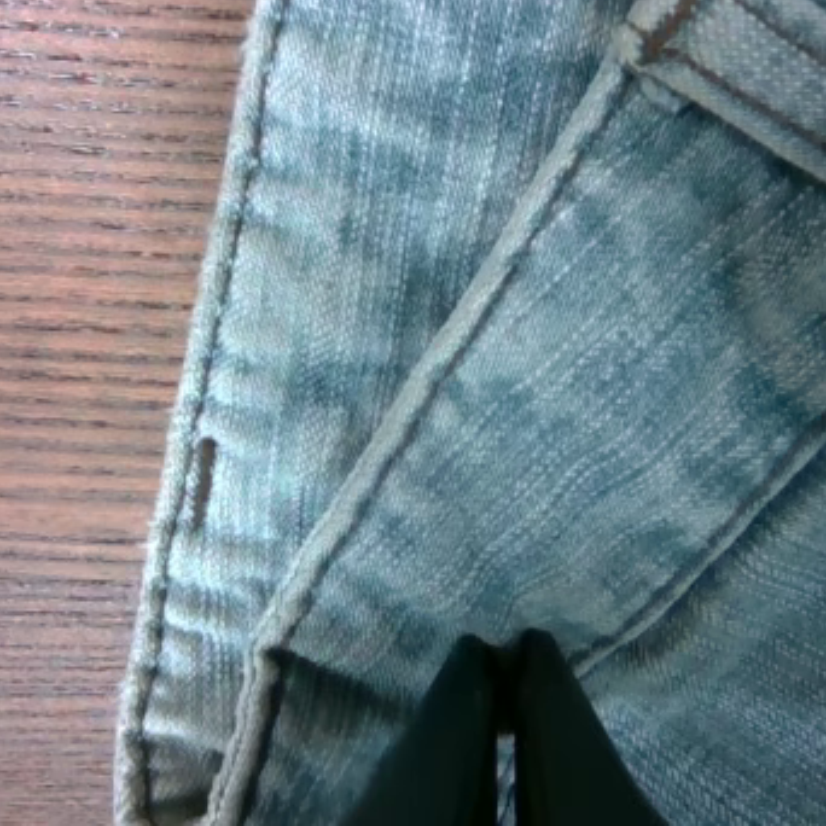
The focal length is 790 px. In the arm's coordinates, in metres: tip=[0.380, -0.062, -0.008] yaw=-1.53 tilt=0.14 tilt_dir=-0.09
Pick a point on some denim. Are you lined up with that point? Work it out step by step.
Denim: at (633, 187)
Going straight down, the gripper lands at: (504, 670)
Offset right in the image ~ 0.012 m
Offset up in the image ~ 0.058 m
Image right, in the arm's axes = (cos(yaw), sin(yaw)) = (cos(-1.53), sin(-1.53)) = (0.041, -0.999)
Image up, in the arm's axes = (-sin(yaw), cos(yaw)) = (0.999, 0.041)
Move = offset right * image right + offset up * image up = 0.012 * (0.041, -0.999) + 0.058 * (0.999, 0.041) = (0.058, -0.010) m
Goal = tip + move = (0.380, -0.062) + (0.058, -0.010) = (0.438, -0.072) m
Length of the move = sqrt(0.058**2 + (-0.010)**2) = 0.059 m
Lined up (within 0.02 m)? 0.059 >= 0.02, so no
